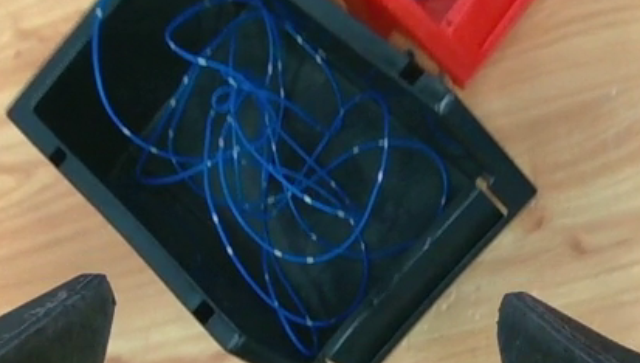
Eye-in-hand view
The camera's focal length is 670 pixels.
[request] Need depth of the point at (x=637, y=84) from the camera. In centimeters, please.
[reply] about 29.2 centimeters
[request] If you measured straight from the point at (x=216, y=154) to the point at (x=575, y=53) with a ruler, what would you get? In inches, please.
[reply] about 6.8 inches
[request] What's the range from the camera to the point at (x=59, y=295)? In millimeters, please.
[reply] about 126 millimeters
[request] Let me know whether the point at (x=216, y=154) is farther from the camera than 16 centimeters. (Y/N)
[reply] Y
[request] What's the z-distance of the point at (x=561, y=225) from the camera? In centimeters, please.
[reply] about 28.9 centimeters
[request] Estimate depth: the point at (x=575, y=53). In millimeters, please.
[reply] about 301 millimeters
